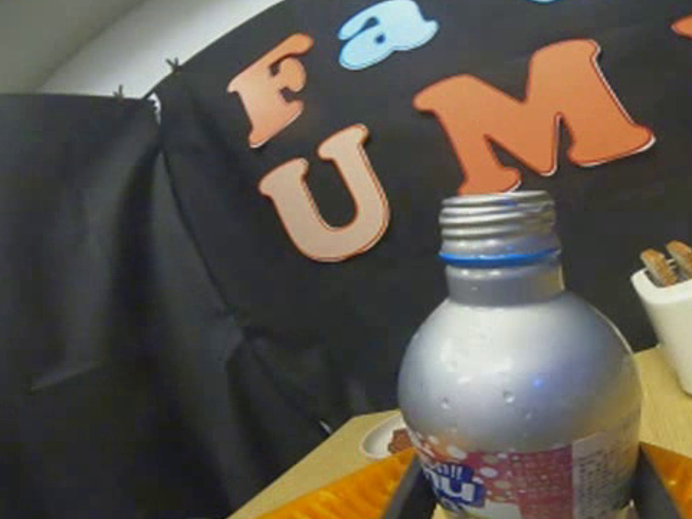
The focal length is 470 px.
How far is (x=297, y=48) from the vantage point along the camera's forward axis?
1.20 metres

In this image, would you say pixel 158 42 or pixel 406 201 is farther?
pixel 158 42

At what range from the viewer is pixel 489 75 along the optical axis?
2.877 ft

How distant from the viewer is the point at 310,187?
122.6cm

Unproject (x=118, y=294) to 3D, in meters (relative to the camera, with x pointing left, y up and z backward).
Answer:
(0.688, -0.097, -1.276)

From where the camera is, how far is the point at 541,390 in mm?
91

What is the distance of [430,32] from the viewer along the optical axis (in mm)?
946

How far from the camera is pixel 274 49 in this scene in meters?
1.25

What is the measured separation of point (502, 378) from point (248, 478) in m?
1.46

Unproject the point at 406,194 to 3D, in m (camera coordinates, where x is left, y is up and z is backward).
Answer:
(-0.131, 0.167, -1.051)

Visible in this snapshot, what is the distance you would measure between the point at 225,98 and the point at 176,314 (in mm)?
753

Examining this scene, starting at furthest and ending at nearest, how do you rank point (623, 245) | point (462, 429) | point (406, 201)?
point (406, 201) → point (623, 245) → point (462, 429)

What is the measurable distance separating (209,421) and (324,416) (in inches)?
14.30

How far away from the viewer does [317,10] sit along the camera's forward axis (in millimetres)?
1144

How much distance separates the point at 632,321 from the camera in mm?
772

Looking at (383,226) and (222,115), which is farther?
(222,115)

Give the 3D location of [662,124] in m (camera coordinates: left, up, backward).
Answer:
(-0.543, 0.299, -0.678)

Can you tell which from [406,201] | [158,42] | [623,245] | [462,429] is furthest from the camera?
[158,42]

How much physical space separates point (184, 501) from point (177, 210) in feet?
3.32

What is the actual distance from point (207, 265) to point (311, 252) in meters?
0.47

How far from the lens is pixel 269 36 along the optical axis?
1260 mm

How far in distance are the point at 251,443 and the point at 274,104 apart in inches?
44.78

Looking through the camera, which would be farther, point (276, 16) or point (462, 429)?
point (276, 16)
